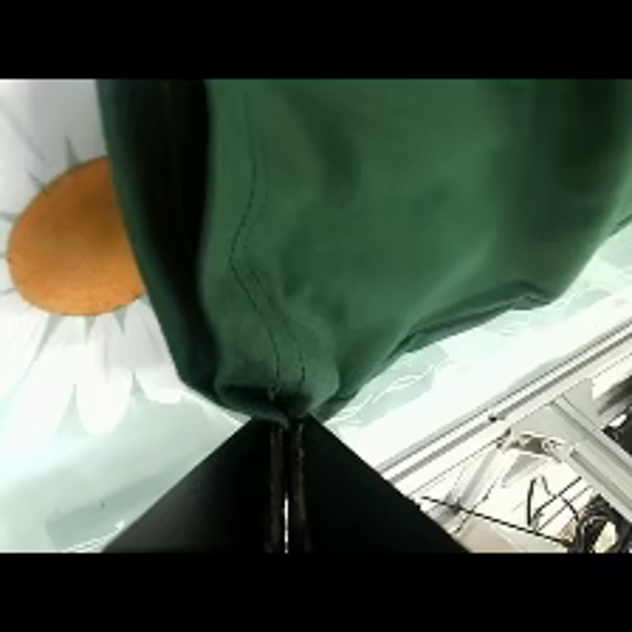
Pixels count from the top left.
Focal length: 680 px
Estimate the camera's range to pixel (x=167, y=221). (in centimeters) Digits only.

14.1

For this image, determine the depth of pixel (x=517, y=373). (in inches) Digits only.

14.5

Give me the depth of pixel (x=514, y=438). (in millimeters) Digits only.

398

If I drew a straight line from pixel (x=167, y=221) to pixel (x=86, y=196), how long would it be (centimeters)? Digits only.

2.0

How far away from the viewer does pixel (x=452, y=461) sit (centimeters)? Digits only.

38.3

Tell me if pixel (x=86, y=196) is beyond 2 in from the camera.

yes

